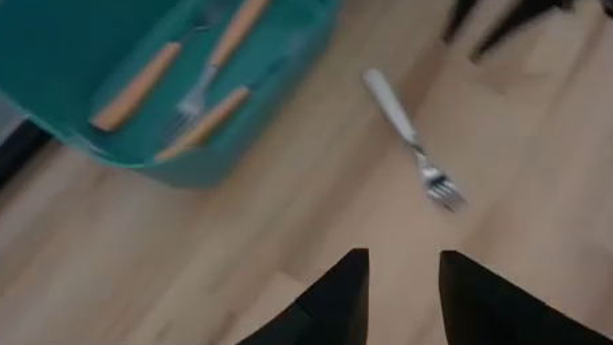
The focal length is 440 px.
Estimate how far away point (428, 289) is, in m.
0.39
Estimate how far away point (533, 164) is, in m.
0.43
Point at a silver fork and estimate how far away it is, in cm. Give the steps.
Pixel: (441, 189)
Edge pixels: (364, 72), (454, 209)
Span in the image = √((454 − 364)² + (209 − 72)²) = 164 px
True span ≈ 16.6 cm
Distance = focal length × true span / span in the image = 440 × 16.6 / 164 = 44.5 cm
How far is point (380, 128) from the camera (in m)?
0.43
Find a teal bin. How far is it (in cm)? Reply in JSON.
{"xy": [78, 27], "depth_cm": 36.6}
